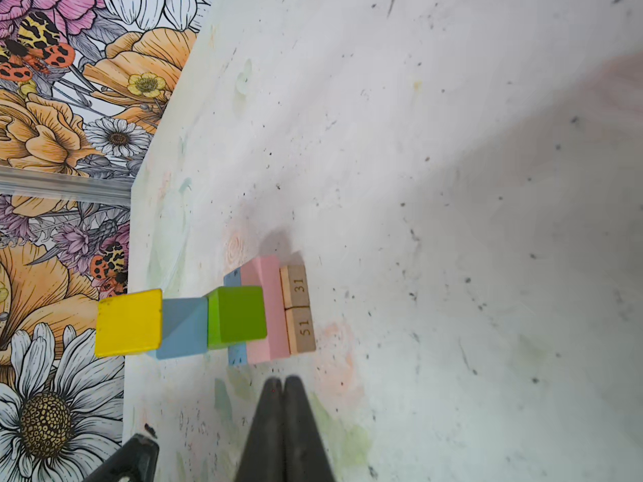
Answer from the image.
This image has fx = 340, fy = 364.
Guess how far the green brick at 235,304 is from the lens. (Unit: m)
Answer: 0.199 metres
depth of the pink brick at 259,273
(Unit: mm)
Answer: 218 millimetres
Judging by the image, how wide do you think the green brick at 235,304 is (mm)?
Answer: 33 millimetres
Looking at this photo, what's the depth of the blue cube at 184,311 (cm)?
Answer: 19.7 centimetres
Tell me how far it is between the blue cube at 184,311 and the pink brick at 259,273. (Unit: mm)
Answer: 49 millimetres
